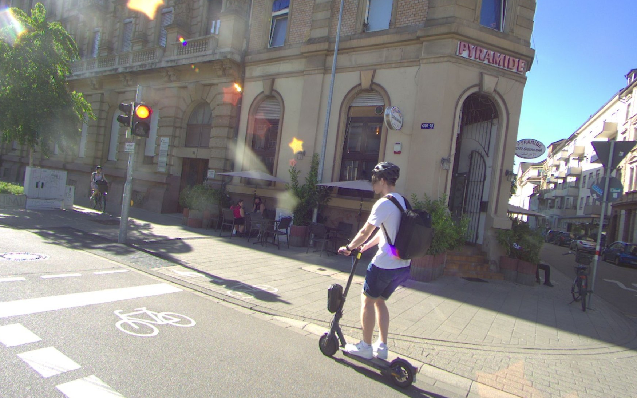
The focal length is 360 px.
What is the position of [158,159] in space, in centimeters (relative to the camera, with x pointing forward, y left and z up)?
(1654, 723, 172)

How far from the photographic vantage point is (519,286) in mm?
9285

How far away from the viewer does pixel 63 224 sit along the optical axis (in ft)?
34.2

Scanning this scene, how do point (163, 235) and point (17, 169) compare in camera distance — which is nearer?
point (163, 235)

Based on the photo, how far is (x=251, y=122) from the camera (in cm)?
1382

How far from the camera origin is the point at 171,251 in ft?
27.4

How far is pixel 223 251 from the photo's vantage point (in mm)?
8985

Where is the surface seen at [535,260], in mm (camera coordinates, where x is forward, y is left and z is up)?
(9410, -5804, -1590)

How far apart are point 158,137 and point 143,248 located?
10.1m

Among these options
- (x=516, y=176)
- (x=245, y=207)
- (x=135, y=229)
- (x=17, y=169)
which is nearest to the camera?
(x=516, y=176)

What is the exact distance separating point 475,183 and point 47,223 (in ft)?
41.0

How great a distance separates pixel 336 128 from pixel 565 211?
49.0 meters

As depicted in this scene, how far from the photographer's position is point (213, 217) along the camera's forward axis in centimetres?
1310

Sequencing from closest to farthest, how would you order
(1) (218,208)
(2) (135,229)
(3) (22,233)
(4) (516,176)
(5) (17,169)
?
(3) (22,233) → (4) (516,176) → (2) (135,229) → (1) (218,208) → (5) (17,169)

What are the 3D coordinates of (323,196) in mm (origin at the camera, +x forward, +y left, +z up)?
(11297, -170, 69)

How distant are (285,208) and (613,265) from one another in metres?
20.9

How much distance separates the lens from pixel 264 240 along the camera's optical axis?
1158cm

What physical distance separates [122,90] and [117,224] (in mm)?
9637

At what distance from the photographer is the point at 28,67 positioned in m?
13.1

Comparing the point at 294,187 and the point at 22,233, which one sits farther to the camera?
the point at 294,187

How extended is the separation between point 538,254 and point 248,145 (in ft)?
33.3

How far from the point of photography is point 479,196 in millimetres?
10747

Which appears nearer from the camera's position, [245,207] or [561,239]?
[245,207]
